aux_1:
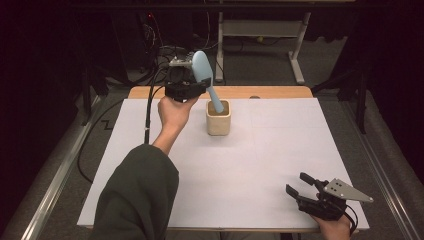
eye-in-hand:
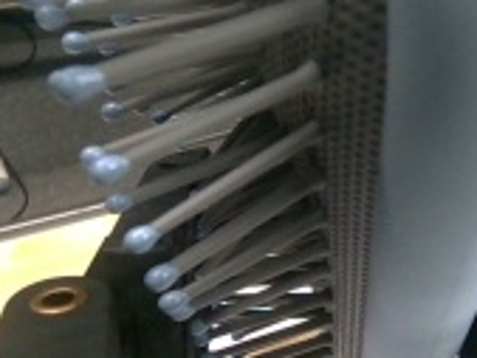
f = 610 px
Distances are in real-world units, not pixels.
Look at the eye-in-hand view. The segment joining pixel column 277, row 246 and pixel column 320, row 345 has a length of 0.9 in.
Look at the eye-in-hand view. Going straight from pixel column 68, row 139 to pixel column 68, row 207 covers 9.5 in.
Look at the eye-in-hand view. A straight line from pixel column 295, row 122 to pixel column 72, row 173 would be 56.7 in long.
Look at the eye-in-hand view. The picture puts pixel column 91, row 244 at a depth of 17.2 in.
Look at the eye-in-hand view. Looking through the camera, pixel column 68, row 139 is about 61.2 in away.
